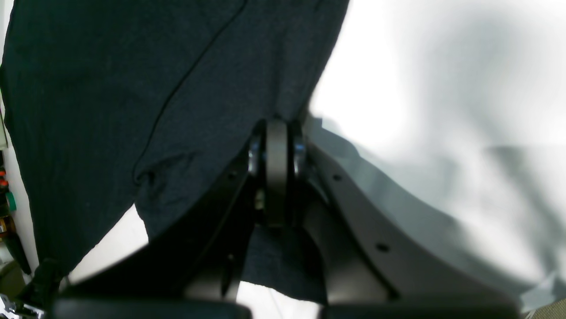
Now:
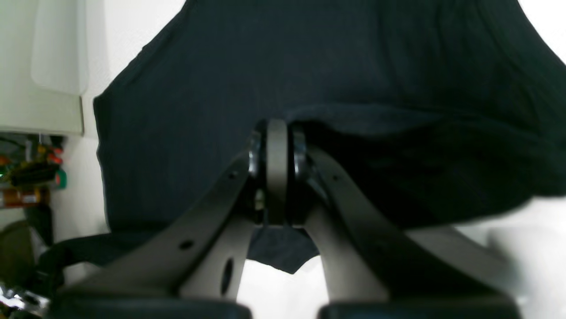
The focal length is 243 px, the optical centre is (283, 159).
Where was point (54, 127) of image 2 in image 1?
out of view
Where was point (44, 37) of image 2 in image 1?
out of view
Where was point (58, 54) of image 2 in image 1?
out of view
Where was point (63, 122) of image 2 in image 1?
out of view
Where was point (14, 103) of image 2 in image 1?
out of view
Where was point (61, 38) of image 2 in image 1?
out of view
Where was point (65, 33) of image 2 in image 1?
out of view
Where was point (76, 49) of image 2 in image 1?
out of view
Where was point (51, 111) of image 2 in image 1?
out of view
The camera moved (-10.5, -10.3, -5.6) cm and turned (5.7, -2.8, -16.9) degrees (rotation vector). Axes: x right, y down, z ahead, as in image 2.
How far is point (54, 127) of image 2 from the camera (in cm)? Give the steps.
Match in image 1: out of view, so can't triangulate
Depth by eye ≈ 54.6 cm
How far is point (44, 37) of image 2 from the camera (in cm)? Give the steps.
Match in image 1: out of view, so can't triangulate
Depth by eye ≈ 52.3 cm
